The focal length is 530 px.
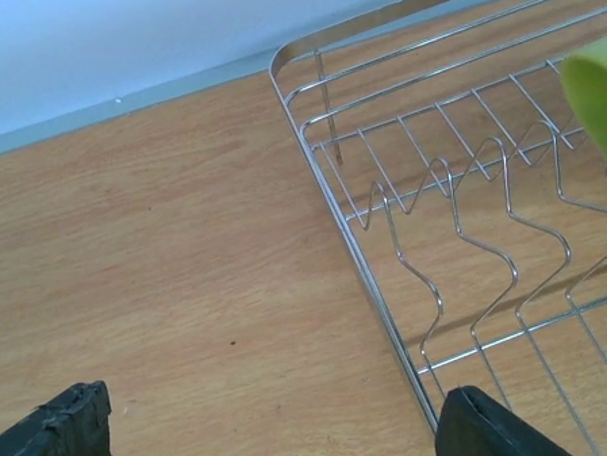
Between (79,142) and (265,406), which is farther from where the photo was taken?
(79,142)

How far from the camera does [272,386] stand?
338 mm

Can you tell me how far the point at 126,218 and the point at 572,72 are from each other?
314mm

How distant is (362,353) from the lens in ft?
1.119

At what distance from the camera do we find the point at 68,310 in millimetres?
376

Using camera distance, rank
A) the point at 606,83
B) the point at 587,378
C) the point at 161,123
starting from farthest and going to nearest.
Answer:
1. the point at 161,123
2. the point at 587,378
3. the point at 606,83

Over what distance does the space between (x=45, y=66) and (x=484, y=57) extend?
1.179 ft

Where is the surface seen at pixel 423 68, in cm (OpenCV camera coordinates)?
(9.8, -13.1, 44.0)

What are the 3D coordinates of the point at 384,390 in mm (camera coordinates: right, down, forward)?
(50, 100, 330)

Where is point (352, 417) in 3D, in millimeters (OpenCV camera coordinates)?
(29, 115, 325)

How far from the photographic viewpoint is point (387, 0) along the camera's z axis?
0.468 metres

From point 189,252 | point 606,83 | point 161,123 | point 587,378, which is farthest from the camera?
point 161,123

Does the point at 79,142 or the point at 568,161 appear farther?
the point at 79,142

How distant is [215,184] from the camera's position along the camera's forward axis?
41.1 cm

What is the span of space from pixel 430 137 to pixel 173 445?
0.932 feet

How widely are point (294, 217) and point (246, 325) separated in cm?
8.7

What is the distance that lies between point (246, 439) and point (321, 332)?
0.081 m

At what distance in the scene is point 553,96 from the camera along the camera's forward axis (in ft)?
1.348

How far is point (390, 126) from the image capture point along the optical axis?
418 mm

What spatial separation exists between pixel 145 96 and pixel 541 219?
33.8cm

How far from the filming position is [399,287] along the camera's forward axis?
35.9 centimetres

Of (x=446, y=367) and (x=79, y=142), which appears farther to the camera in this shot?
(x=79, y=142)

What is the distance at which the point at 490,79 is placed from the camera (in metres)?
0.427
